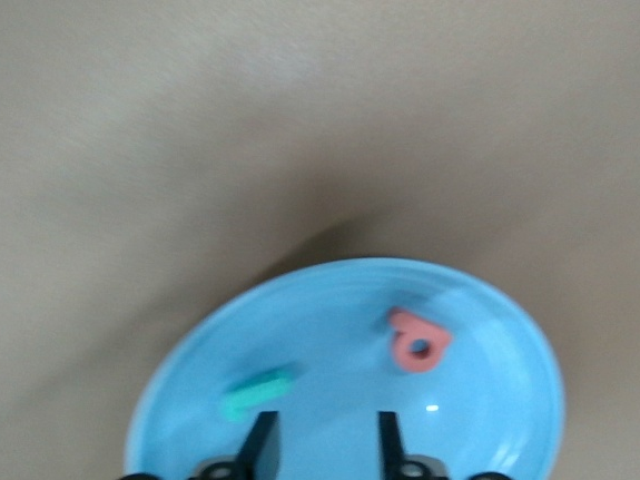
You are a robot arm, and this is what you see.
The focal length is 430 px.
Vertically, in the tool's frame, how far is it from the tool tip's line to the blue plate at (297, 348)?
A: down: 0.026 m B: up: 0.026 m
B

Need to know: does aligning with the blue plate require a leftward move of the jaws?
A: Yes B: No
A

Along the gripper's pointing direction, how far is the fingertip plane from the blue plate?
A: 0.014 m B: 0.067 m C: 0.030 m D: 0.147 m
C

